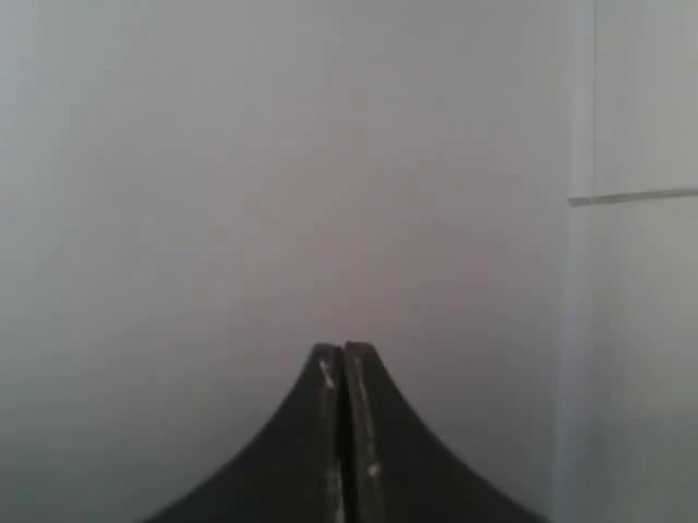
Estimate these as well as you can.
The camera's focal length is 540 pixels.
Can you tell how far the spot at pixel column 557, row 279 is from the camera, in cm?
44.7
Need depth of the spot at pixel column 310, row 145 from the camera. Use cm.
41.3
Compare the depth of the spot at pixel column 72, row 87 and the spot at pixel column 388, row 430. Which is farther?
spot at pixel column 72, row 87
